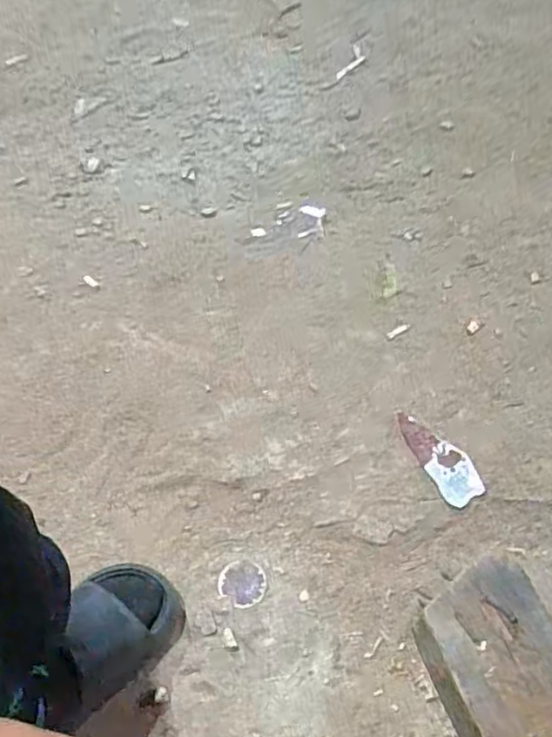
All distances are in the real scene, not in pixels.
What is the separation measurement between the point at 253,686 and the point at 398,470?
0.973ft

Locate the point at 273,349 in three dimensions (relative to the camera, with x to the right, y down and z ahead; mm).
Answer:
(-4, -18, 875)

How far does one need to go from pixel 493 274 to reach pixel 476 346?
13.8 cm

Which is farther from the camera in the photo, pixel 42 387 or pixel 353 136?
pixel 353 136

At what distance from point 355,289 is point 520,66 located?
58.1 cm

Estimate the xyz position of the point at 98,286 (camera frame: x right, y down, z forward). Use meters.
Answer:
(-0.250, -0.107, 0.941)

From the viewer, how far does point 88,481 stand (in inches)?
30.08

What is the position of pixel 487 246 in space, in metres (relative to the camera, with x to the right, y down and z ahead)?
(0.303, -0.165, 0.983)

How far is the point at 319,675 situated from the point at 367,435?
11.53 inches

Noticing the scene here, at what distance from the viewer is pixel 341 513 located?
0.724 meters

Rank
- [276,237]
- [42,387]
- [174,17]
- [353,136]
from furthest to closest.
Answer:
[174,17] > [353,136] > [276,237] > [42,387]

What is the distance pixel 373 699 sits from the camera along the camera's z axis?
0.602 meters

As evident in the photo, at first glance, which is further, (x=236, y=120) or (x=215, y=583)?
(x=236, y=120)

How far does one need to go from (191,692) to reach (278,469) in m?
0.273

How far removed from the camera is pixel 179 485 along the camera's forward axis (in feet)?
2.486

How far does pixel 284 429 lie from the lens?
79.8cm

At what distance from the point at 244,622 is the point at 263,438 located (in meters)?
0.228

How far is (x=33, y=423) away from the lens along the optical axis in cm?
80.6

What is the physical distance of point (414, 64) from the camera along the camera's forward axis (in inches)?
49.90

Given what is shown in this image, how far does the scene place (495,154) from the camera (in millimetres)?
1107

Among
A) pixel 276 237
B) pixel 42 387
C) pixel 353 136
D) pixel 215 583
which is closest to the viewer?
pixel 215 583

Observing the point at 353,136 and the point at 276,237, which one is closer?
the point at 276,237

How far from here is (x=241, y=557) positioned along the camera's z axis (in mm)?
703
